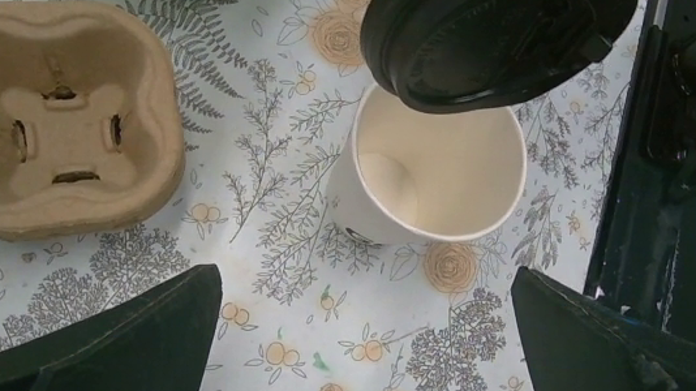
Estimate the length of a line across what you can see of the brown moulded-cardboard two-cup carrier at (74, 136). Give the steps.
True span ~ 10.8 cm
Edges: (74, 1), (74, 232)
Span in pixels = 232 - 1 = 231 px
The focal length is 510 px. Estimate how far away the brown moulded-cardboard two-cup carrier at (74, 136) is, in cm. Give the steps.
Distance = focal length * true span / span in pixels = 510 * 10.8 / 231 = 23.8 cm
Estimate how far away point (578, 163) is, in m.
0.399
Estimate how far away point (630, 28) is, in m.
0.447
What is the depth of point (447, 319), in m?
0.340
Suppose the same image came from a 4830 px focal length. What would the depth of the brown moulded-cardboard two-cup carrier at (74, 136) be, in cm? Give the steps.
Distance = focal length * true span / span in pixels = 4830 * 10.8 / 231 = 225.8 cm
